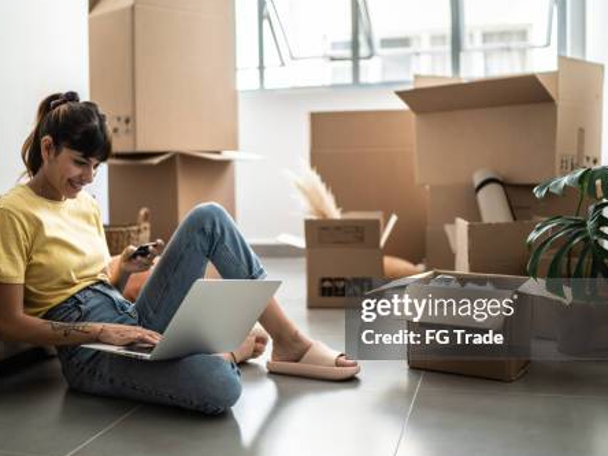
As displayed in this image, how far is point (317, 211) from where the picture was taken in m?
3.12

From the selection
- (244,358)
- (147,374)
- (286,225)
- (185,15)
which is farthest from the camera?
(286,225)

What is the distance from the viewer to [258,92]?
16.3 ft

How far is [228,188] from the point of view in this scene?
384cm

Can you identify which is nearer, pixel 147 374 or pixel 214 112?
pixel 147 374

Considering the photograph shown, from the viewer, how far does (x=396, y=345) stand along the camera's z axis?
7.68ft

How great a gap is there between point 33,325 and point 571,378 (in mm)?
1349

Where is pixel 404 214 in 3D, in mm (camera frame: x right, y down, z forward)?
(488, -67, 3655)

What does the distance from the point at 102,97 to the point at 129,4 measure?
1.46 feet

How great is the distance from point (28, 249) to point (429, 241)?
6.08 feet

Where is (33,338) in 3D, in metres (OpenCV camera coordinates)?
(-0.60, 0.25, 1.64)

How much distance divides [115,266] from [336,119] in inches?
73.4

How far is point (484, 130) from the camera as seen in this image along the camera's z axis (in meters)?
2.89

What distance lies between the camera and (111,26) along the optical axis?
341cm

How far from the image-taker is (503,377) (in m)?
1.93

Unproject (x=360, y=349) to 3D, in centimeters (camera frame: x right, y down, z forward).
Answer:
(18, 38, 233)

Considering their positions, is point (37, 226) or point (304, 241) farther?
point (304, 241)

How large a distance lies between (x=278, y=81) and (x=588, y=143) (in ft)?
8.32

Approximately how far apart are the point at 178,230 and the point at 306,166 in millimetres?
1454

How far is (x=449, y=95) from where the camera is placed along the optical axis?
2830 millimetres

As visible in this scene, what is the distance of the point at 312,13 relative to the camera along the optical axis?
495 centimetres

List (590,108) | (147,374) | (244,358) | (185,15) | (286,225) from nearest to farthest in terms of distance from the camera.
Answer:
(147,374)
(244,358)
(590,108)
(185,15)
(286,225)

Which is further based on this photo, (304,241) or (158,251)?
(304,241)
